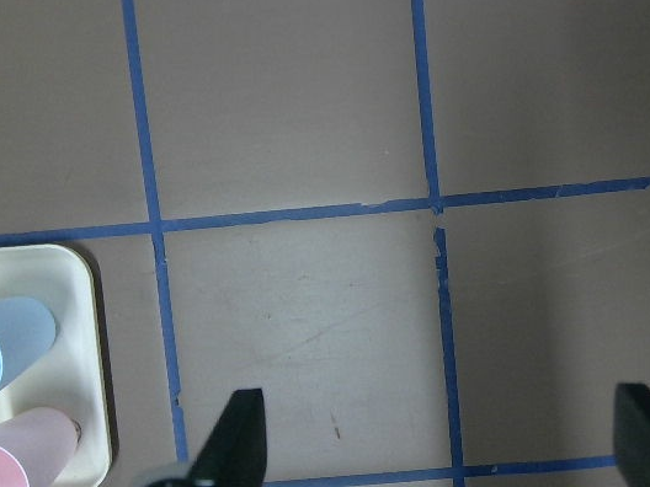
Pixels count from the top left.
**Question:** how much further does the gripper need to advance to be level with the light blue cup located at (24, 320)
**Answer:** around 285 mm

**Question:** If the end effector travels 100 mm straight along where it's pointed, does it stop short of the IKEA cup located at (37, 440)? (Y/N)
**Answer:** Y

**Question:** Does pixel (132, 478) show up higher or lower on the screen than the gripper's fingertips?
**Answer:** lower

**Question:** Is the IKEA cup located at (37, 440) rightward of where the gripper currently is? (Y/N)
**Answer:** N

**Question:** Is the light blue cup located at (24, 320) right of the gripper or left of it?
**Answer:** left

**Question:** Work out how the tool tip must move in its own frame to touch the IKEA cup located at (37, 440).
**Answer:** 296 mm to the left, 170 mm down, 270 mm forward

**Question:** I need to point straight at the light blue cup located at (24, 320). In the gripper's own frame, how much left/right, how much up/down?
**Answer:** 309 mm to the left, 76 mm down

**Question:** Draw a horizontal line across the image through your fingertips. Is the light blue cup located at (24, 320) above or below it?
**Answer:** above

